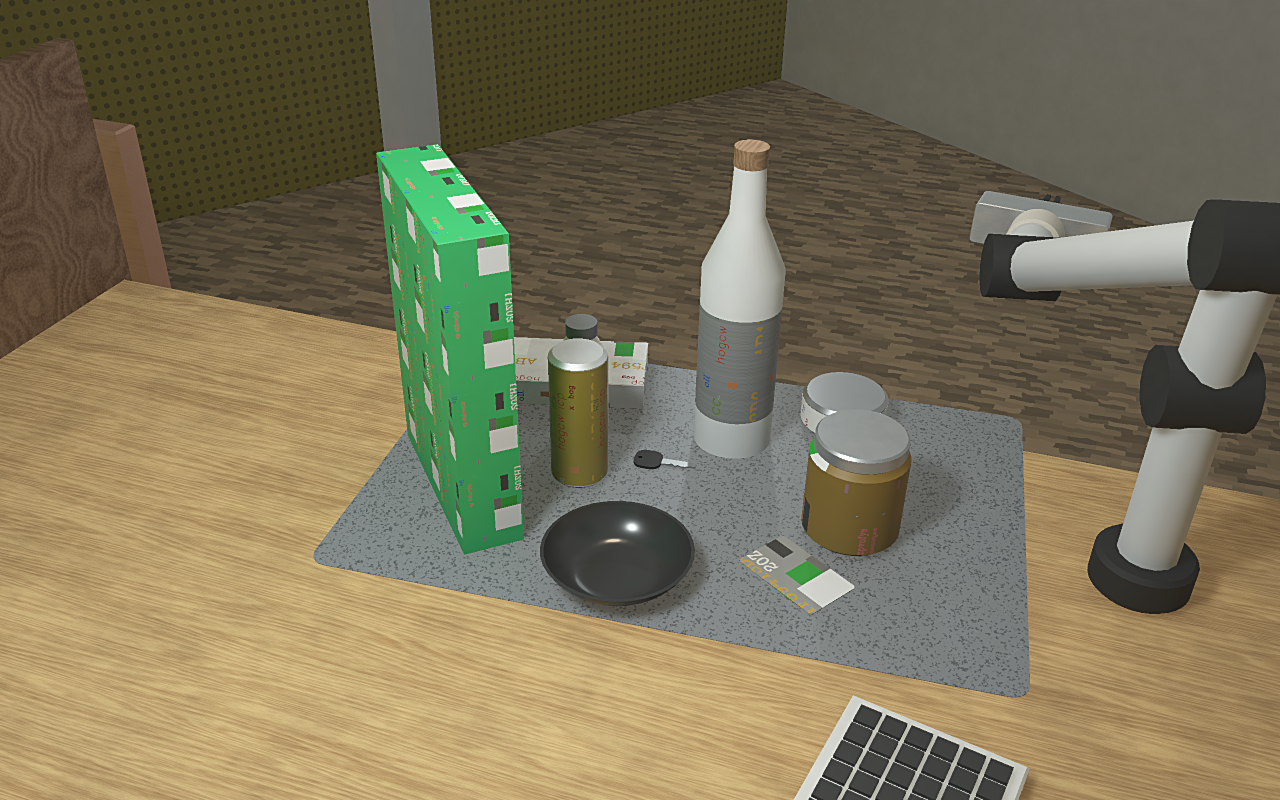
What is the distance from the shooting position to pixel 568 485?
3.562ft

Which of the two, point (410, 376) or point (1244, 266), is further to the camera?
point (410, 376)

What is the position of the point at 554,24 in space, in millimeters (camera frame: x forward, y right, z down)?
(4330, -315, -1385)

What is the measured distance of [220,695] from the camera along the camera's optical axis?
87.1 cm

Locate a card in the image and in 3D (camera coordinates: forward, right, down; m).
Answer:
(797,574), at (0.992, 0.133, 0.147)

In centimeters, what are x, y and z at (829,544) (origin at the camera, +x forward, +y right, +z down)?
(100.9, 16.3, 12.4)

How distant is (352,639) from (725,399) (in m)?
0.400

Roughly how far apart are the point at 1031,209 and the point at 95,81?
122.61 inches

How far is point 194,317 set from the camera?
1352 mm

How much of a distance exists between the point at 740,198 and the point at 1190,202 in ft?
10.696

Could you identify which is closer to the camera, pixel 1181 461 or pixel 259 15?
pixel 1181 461

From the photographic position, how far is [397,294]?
3.428ft

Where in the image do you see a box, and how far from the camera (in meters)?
[455,342], 0.896 meters

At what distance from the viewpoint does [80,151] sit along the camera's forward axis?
1322 millimetres

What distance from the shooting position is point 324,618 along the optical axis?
94.1cm

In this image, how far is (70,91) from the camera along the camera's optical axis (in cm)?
129.2

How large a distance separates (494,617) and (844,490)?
30.5cm

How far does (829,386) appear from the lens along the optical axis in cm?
118.0

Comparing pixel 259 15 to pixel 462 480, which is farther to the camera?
pixel 259 15
